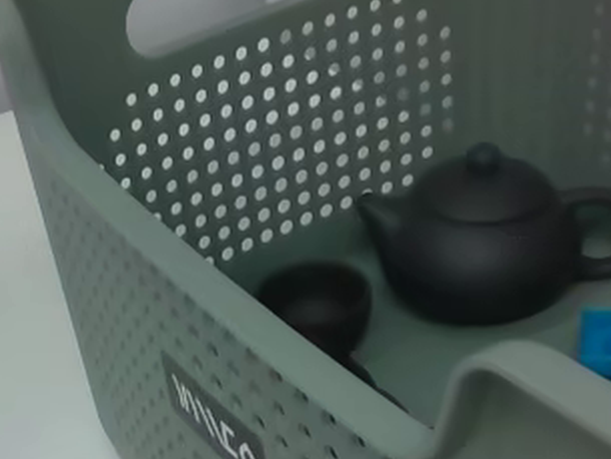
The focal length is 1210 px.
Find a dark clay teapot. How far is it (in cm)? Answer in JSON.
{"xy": [479, 247], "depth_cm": 48.5}
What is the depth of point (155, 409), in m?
0.38
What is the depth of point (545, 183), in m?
0.50
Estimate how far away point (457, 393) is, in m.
0.20
